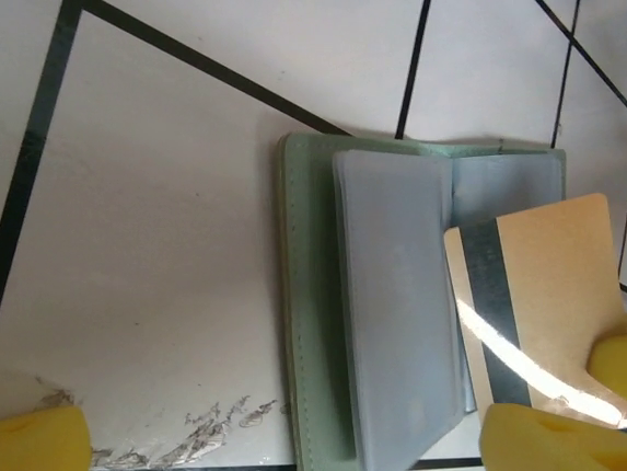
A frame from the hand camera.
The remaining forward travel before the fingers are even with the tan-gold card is 61 mm.
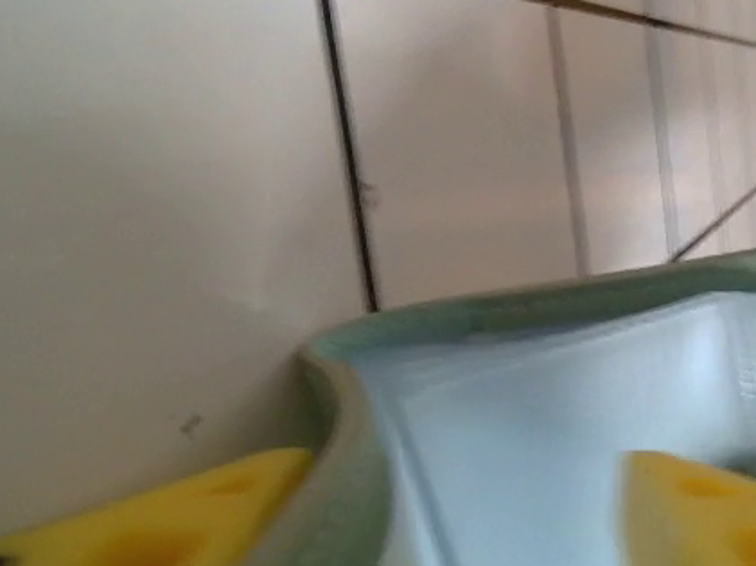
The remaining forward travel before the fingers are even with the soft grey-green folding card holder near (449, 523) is 10 mm.
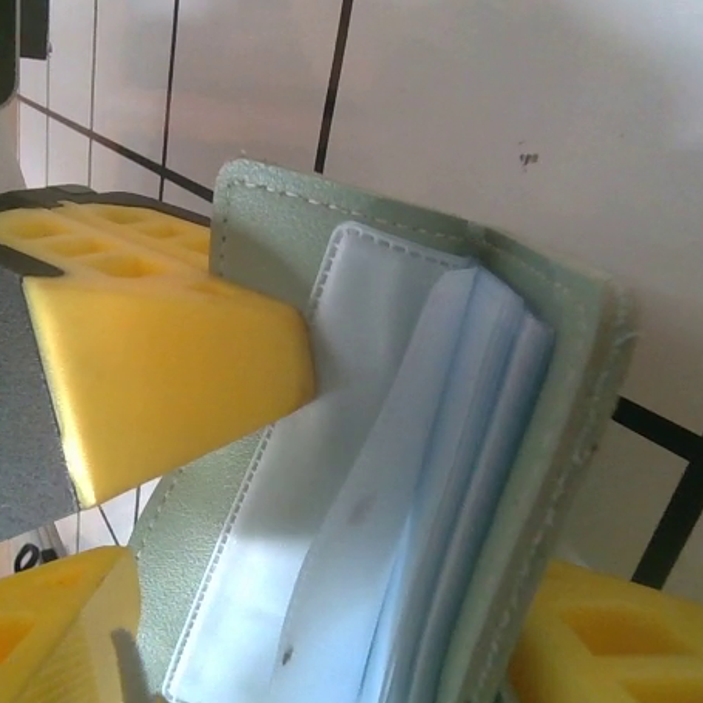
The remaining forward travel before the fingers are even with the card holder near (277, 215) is 15 mm.
